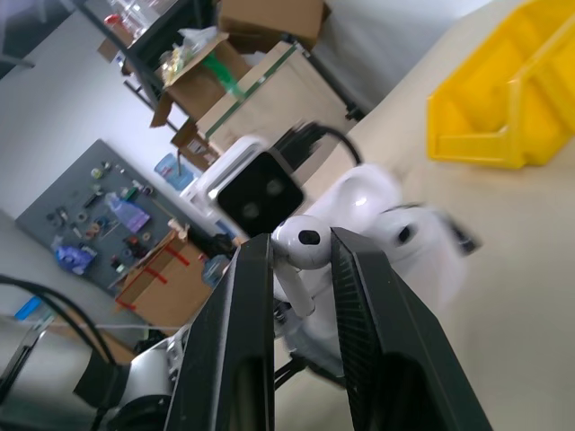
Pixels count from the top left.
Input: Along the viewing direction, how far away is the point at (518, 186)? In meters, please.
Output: 0.304
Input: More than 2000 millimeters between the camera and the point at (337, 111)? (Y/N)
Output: N
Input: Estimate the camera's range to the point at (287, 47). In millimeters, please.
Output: 992
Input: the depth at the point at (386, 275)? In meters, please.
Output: 0.071
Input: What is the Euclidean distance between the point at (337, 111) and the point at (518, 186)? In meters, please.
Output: 0.787
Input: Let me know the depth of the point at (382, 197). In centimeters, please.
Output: 13.6
